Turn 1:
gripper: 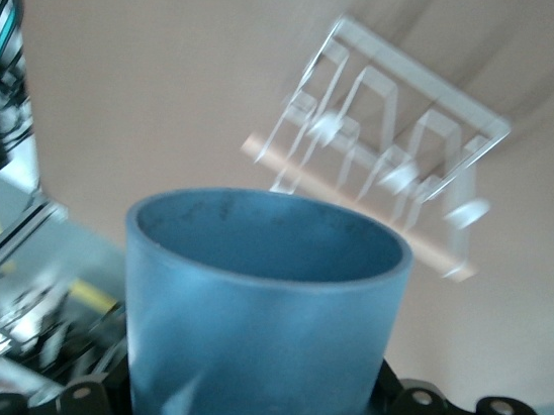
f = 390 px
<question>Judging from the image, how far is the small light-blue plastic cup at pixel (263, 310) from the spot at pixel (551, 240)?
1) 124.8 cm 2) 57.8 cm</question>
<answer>2</answer>
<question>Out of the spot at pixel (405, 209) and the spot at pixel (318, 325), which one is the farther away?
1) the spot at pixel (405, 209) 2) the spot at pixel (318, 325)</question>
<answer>1</answer>
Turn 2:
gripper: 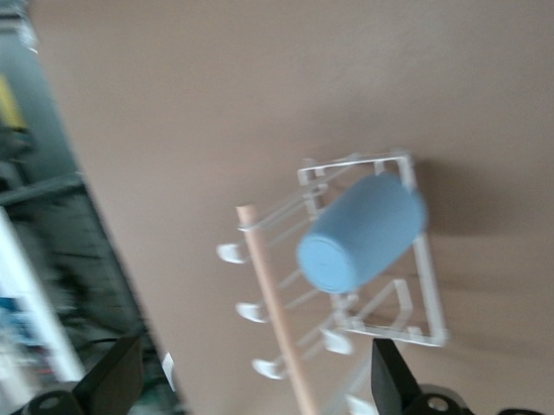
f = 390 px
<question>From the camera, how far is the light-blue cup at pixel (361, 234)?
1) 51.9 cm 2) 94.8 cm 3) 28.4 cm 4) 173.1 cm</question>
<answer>3</answer>
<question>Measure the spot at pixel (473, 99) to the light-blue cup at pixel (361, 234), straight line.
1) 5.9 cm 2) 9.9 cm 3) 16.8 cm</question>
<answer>3</answer>
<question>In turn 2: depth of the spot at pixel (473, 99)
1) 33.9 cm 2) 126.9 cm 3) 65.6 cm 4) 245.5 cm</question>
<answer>1</answer>
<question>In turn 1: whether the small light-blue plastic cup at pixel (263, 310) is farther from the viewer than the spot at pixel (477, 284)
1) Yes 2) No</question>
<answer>2</answer>
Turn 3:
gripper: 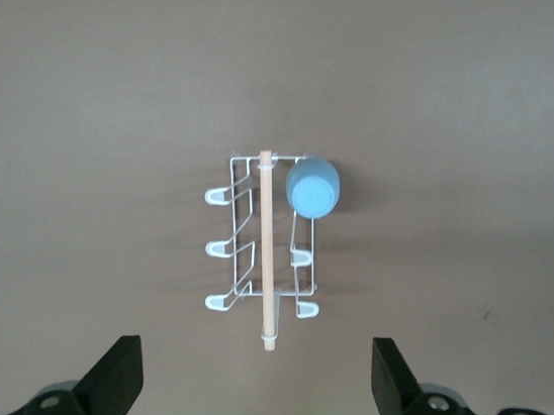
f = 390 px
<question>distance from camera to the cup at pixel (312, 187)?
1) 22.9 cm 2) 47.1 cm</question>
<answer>2</answer>
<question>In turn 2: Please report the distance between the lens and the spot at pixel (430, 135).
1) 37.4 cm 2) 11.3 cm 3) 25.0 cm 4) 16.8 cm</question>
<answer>1</answer>
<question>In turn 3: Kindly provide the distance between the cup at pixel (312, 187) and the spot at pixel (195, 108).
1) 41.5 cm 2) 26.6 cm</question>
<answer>2</answer>
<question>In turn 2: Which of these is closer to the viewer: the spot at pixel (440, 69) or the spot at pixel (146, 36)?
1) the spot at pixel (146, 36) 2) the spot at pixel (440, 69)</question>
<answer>2</answer>
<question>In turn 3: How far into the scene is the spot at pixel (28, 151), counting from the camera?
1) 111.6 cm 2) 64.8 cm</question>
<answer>2</answer>
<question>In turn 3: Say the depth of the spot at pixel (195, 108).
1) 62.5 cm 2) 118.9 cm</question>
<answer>1</answer>
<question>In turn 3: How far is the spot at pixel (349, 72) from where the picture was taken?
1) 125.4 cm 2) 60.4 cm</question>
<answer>2</answer>
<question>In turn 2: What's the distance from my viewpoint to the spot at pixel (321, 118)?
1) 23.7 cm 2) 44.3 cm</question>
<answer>2</answer>
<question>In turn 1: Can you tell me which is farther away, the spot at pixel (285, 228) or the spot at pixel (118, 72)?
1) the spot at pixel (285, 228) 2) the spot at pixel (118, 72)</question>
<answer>2</answer>
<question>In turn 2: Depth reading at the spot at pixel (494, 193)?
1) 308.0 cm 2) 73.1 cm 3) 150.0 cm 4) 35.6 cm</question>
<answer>4</answer>
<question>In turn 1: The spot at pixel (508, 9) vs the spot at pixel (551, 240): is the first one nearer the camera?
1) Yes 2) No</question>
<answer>1</answer>
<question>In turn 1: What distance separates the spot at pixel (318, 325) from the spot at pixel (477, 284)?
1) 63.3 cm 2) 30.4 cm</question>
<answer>1</answer>
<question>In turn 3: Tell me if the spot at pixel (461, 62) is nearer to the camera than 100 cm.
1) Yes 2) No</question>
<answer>1</answer>
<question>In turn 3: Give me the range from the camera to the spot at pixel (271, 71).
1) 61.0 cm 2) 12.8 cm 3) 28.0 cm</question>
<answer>1</answer>
